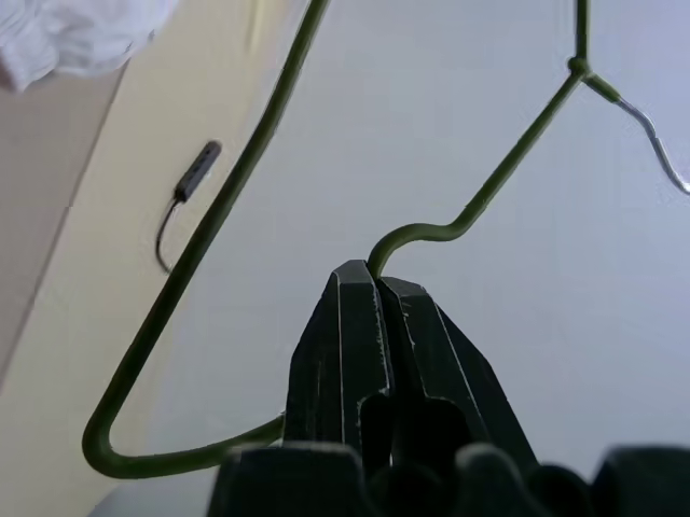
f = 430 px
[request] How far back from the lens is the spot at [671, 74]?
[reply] 588 millimeters
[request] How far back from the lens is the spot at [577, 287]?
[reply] 613 millimeters
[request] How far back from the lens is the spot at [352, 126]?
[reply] 658 millimeters
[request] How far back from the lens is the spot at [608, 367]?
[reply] 617 millimeters
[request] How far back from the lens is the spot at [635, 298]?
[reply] 617 millimeters
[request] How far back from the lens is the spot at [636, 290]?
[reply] 616 millimeters
